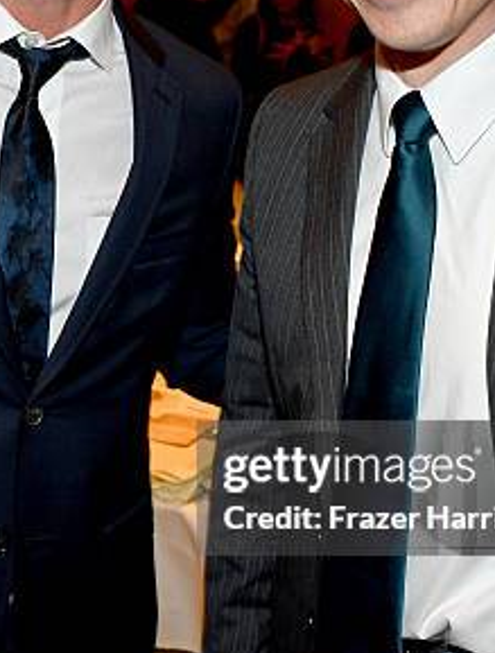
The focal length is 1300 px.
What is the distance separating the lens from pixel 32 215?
1.50m

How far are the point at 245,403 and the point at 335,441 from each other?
0.20 metres

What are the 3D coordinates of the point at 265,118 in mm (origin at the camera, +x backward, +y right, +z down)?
(-1598, 22, -258)

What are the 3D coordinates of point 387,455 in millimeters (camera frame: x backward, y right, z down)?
(-1342, 144, 132)

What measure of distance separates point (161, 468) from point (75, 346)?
702mm

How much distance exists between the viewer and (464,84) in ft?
4.30

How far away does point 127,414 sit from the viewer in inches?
63.8

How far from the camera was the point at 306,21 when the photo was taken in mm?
5282

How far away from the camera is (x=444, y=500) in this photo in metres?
1.34

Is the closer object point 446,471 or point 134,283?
point 446,471

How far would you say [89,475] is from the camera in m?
1.57

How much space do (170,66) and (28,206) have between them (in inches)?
12.4

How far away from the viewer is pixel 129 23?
1.72 m

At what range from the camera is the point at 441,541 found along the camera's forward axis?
1347 millimetres

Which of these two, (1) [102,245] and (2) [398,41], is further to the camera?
(1) [102,245]

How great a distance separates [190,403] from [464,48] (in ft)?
4.02

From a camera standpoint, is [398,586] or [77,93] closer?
[398,586]

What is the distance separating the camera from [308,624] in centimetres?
142

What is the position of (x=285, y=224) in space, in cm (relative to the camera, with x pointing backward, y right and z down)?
(-147, 4, -12)

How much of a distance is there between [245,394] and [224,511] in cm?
14

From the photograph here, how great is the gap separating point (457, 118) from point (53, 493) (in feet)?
2.14
